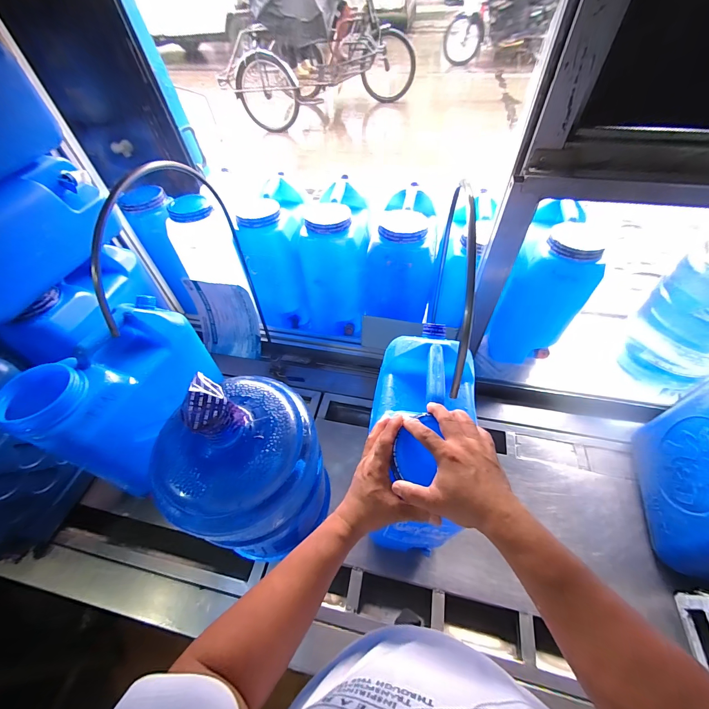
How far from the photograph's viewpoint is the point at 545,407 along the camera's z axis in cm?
103.3

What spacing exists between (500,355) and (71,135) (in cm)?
125.5

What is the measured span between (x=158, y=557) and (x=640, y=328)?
4.958 ft

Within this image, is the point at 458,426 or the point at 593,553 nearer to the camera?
the point at 458,426

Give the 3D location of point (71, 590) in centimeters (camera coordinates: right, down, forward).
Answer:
(-63.8, 53.3, 72.1)

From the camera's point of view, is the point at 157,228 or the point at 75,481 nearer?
the point at 75,481

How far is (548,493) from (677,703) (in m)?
0.635

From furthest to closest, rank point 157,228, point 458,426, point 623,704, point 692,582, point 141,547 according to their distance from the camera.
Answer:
point 157,228 > point 141,547 > point 692,582 > point 458,426 > point 623,704

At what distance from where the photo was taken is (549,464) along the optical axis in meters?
0.860

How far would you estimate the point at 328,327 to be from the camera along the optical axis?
1.078 metres

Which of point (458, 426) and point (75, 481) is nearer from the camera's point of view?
point (458, 426)

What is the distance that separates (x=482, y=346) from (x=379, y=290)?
396 mm

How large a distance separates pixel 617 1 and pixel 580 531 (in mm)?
931

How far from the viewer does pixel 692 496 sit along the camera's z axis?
0.629 metres

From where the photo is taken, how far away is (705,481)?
0.609m

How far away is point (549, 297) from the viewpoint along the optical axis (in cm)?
82.4

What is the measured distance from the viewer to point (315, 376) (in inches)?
40.44

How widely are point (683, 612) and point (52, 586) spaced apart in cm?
134.6

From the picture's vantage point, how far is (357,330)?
109.3 centimetres

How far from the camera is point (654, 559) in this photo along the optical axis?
70.5cm

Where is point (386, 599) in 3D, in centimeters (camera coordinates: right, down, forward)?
(7.1, 53.6, 69.9)

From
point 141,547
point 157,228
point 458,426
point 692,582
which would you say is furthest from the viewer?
point 157,228

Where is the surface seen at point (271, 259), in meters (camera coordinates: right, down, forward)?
(-0.249, -0.286, 0.959)
